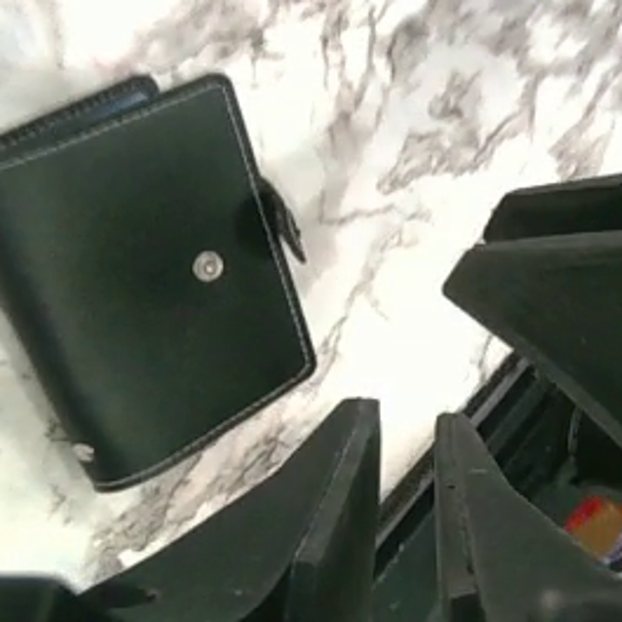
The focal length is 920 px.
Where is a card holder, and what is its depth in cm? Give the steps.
Location: (127, 231)
Opposite edges: (70, 105), (231, 427)
Size in pixels = √((231 − 70)² + (427 − 105)²) = 360 px
Physical size ≈ 10.6 cm
Distance = focal length × physical size / size in pixels = 920 × 10.6 / 360 = 27.1 cm
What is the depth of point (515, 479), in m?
0.45
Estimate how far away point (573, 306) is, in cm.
17.5
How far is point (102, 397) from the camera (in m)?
0.26
